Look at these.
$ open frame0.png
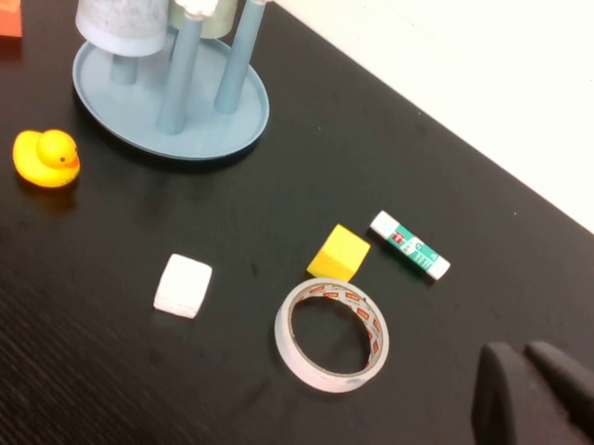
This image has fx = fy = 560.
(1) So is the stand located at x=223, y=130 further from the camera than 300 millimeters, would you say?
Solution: yes
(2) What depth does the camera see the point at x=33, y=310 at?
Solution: approx. 398 millimeters
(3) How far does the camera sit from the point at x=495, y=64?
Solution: approx. 647 millimeters
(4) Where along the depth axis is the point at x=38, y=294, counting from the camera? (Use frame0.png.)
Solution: approx. 407 millimeters
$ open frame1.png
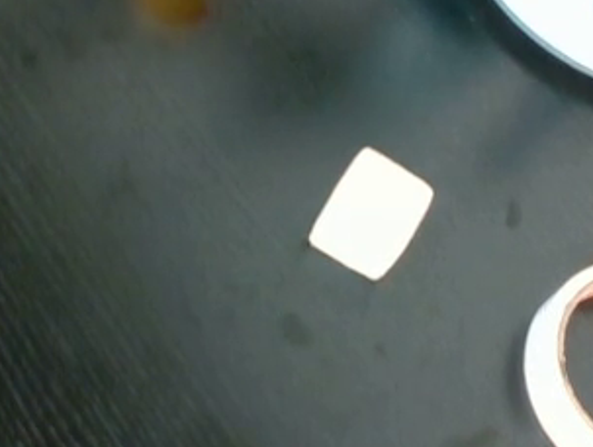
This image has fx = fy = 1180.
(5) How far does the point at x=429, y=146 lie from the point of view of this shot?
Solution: approx. 510 millimeters
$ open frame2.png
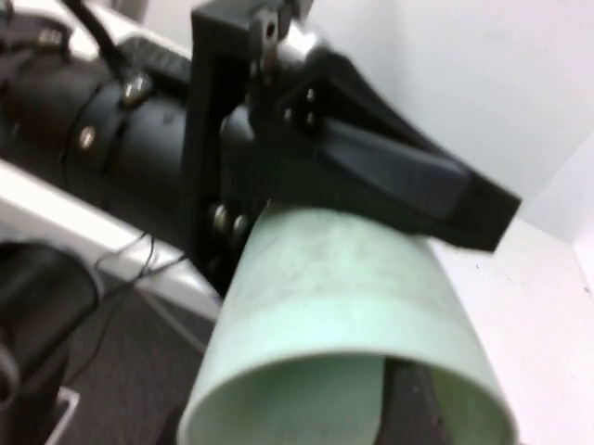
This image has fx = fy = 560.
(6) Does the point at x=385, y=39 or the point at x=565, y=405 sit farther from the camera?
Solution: the point at x=385, y=39
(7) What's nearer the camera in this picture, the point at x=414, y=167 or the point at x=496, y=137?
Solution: the point at x=414, y=167
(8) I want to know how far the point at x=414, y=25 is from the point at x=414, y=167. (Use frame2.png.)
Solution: approx. 766 millimeters
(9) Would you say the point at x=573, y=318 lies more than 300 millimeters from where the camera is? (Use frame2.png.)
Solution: yes
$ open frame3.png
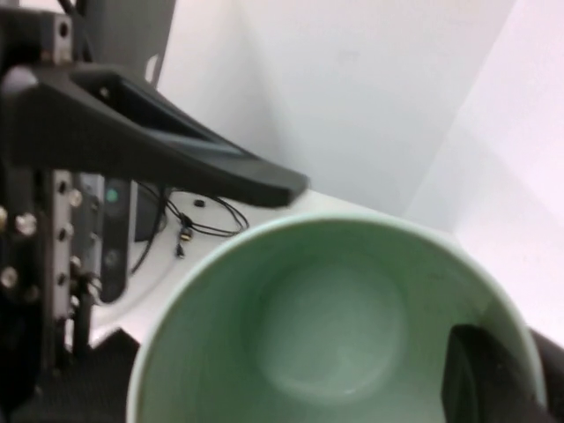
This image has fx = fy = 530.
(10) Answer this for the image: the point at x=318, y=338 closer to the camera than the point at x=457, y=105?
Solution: yes
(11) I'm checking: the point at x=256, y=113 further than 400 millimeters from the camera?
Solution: yes
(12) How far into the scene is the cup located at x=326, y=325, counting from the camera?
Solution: approx. 163 millimeters
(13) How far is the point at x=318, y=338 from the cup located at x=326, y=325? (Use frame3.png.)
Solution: approx. 5 millimeters
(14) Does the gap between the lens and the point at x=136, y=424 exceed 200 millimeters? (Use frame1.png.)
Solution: yes
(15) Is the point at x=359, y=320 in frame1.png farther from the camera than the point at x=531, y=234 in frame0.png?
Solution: no
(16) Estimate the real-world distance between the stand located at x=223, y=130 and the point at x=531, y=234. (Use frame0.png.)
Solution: approx. 362 millimeters
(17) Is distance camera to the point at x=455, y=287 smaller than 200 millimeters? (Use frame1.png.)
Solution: no
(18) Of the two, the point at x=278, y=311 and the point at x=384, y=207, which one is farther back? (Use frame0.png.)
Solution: the point at x=384, y=207
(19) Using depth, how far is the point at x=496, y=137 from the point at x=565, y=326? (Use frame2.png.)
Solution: approx. 315 millimeters
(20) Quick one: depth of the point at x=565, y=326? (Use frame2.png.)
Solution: approx. 775 millimeters
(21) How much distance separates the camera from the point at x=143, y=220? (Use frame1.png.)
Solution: approx. 457 millimeters
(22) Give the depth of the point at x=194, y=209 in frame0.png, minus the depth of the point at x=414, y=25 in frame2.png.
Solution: -342 millimeters
